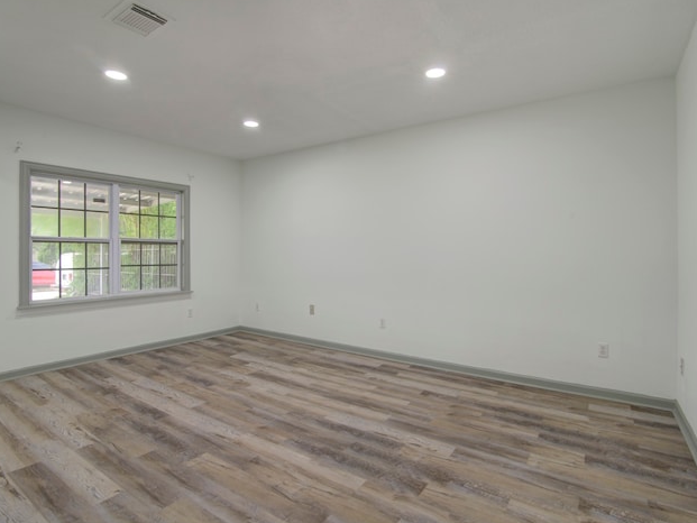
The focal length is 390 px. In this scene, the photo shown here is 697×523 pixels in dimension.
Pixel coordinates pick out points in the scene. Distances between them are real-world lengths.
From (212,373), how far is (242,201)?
3.00 metres

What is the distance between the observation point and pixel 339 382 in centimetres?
384

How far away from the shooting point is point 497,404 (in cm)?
325

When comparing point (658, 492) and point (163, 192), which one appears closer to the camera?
point (658, 492)

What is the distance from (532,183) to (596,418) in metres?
2.07

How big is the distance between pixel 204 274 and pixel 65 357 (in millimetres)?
1961

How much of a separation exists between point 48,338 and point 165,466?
286 cm

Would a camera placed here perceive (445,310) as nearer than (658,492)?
No

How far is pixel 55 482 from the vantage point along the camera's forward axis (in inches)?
84.4

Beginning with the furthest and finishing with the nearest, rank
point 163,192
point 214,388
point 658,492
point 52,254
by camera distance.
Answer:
point 163,192
point 52,254
point 214,388
point 658,492

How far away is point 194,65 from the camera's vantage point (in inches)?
118

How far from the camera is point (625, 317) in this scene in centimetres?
330

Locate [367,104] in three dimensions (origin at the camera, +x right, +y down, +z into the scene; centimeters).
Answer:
(18, -152, 379)

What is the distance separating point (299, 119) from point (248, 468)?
3.37m

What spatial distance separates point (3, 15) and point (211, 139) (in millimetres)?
2662

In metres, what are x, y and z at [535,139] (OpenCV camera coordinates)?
(1.76, -1.15, 3.68)

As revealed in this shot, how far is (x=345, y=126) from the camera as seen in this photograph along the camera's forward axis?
4442mm

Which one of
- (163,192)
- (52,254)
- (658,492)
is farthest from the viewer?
(163,192)

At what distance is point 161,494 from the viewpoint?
6.69ft

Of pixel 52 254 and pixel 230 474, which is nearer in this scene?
pixel 230 474

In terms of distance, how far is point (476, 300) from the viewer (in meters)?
4.02

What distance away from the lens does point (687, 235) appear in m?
2.73

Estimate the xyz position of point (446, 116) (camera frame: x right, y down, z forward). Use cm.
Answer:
(102, -152, 407)
